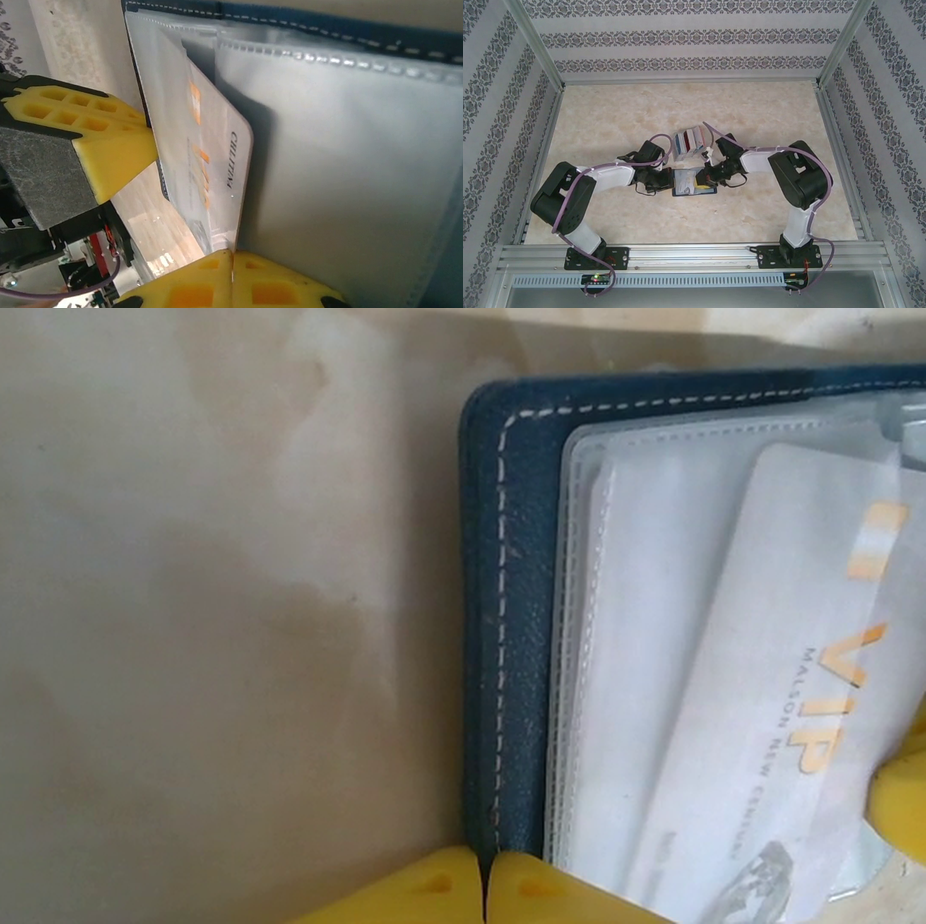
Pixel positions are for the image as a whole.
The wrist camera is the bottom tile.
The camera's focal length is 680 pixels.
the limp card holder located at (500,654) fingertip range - 3.6 centimeters
